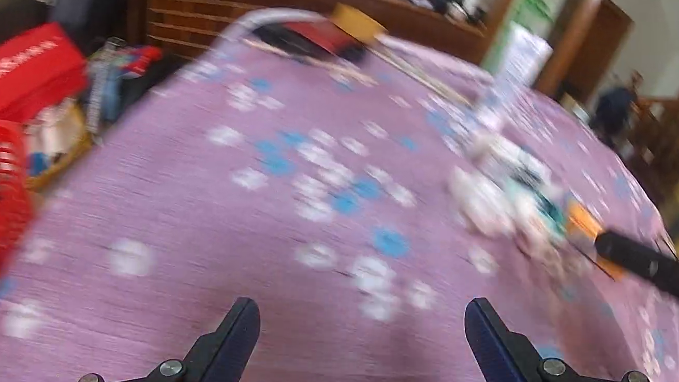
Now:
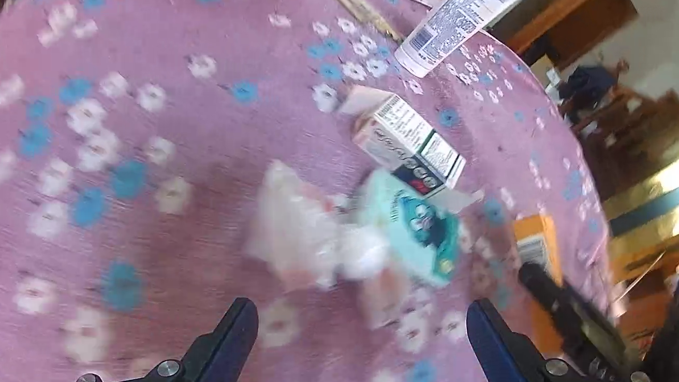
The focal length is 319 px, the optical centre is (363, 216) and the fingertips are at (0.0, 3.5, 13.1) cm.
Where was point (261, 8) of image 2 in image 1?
[384, 94]
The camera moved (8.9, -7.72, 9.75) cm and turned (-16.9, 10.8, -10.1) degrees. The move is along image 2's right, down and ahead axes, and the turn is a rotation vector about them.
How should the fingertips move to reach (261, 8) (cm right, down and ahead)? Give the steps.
Same point in image 1: (384, 94)
Lens distortion: too large to triangulate
Depth by eye ≈ 23.6 cm
Right of the camera ≈ -9.3 cm
Down from the camera ≈ -19.1 cm
From the fingertips = (right, down, depth) − fingertips = (-9.3, -19.1, 23.6) − (0.0, 3.5, 13.1) = (-9.3, -22.6, 10.5) cm
Between the fingers? no
